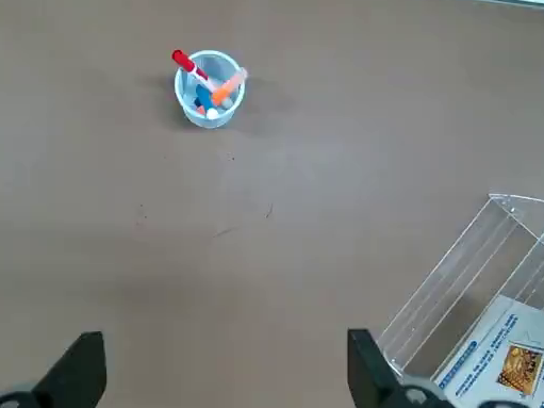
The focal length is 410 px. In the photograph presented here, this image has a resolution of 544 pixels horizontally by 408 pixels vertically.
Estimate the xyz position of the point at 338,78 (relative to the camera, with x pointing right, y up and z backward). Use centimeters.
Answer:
(10.4, 19.9, -64.8)

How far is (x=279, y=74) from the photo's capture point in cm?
63.6

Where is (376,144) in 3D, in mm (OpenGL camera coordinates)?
(165, 95, -658)

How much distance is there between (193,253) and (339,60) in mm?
377

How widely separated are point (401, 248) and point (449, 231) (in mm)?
84

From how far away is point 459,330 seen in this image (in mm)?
678

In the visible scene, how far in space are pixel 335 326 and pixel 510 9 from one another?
23.27 inches

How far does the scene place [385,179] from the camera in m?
0.661

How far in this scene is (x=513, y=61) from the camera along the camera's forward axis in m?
0.684

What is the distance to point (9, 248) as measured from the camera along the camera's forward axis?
591mm

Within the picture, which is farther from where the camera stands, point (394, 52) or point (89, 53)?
point (394, 52)

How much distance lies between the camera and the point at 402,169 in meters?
0.664

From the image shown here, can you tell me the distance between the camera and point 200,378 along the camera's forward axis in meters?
0.630

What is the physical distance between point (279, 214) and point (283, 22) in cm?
30.0

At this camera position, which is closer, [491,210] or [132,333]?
[132,333]

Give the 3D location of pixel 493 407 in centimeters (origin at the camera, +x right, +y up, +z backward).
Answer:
(4.9, -4.5, -9.6)

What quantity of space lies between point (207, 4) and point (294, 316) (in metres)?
0.502

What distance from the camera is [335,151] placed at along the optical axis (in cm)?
65.0

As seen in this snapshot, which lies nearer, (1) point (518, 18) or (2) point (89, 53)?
(2) point (89, 53)

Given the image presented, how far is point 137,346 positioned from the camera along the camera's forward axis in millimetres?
617

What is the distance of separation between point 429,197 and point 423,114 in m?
0.134
